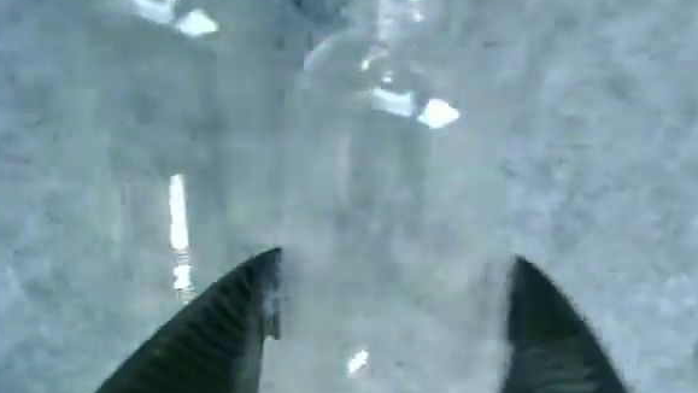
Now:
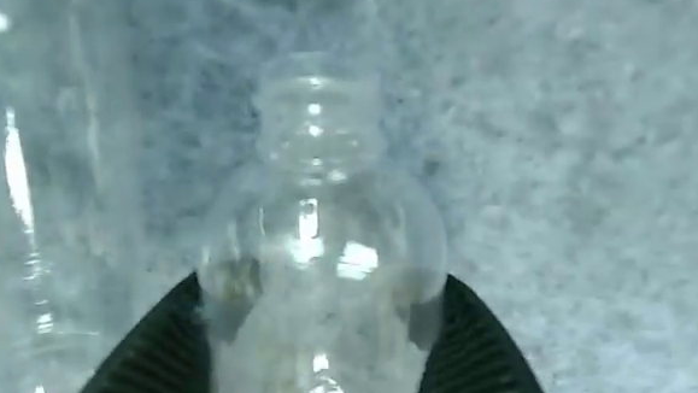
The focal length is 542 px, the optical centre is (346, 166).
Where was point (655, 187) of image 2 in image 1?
[612, 220]
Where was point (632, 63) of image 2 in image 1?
[602, 134]
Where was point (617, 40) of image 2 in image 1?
[594, 118]
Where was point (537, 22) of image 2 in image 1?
[546, 103]
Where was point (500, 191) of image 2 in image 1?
[511, 217]
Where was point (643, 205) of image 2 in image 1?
[604, 232]
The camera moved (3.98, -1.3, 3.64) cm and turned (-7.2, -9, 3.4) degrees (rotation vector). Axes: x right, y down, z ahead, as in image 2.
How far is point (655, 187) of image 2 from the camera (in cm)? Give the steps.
Same point in image 1: (612, 220)
Lens distortion: small
Without the rotation = (612, 220) rotated by (7.2, 9, -3.4) degrees = (727, 133)
Disparity in x = 727 - 655 = 72 px
Pixels from centre = 727 - 346 = 381 px
Depth = (focal length * move right - pixels from centre * move ahead) / disparity = (542 * 3.98 - 381 * 3.64) / 72 = (2157.16 - 1386.84) / 72 = 770.32 / 72 = 10.7 cm
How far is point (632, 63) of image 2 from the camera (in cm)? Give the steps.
Same point in image 1: (602, 134)
Lens distortion: small
Without the rotation = (602, 134) rotated by (7.2, 9, -3.4) degrees = (717, 39)
Disparity in x = 717 - 632 = 85 px
Pixels from centre = 717 - 346 = 371 px
Depth = (focal length * move right - pixels from centre * move ahead) / disparity = (542 * 3.98 - 371 * 3.64) / 85 = (2157.16 - 1350.44) / 85 = 806.72 / 85 = 9.5 cm
